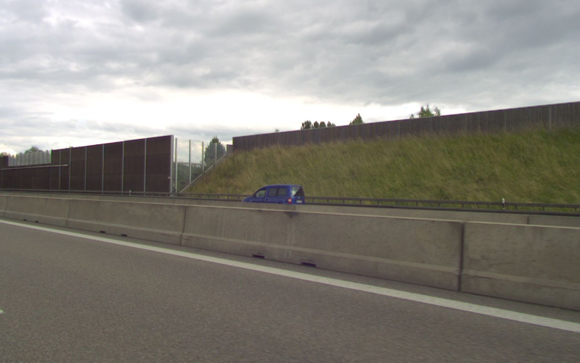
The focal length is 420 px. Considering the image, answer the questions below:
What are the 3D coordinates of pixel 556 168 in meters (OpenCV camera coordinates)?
(17.47, -0.85, 28.50)

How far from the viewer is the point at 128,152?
49293 millimetres

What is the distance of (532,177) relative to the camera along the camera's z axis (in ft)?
94.2

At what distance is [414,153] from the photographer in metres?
36.8

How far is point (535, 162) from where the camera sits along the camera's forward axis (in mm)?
29992

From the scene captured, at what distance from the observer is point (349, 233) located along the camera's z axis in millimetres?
6692

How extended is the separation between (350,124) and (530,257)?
4696 cm

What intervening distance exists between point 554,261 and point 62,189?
6683 centimetres

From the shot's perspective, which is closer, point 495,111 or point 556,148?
point 556,148

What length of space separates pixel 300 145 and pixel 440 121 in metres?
15.5

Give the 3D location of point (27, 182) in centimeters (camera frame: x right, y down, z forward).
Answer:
(-4546, 12, 6942)

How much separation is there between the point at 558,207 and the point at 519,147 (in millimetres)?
11330

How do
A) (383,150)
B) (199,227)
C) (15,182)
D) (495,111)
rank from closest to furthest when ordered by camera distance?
(199,227), (495,111), (383,150), (15,182)

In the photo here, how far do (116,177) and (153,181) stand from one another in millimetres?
8334

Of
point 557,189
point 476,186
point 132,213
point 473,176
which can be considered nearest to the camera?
point 132,213

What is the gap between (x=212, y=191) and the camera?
4513 cm

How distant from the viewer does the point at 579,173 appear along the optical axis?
27420 millimetres

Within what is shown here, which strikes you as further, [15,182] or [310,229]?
[15,182]

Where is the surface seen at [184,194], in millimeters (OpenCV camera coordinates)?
(-12323, 1439, 47676)

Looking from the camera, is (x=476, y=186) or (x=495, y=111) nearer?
(x=476, y=186)

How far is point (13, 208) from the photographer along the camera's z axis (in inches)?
636

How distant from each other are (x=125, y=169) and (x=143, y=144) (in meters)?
4.56

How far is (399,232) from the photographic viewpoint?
621 cm
